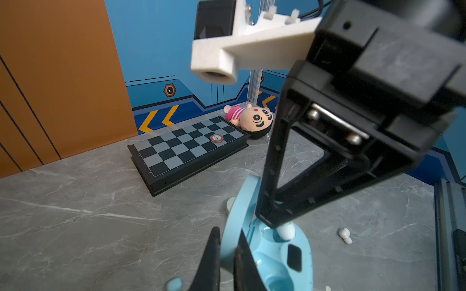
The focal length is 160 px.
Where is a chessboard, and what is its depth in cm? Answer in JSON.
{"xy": [169, 158], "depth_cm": 40.8}
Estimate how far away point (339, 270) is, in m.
0.28
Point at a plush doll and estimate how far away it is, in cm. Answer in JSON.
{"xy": [251, 118], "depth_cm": 53.5}
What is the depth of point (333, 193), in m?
0.09
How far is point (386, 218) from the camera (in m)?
0.37
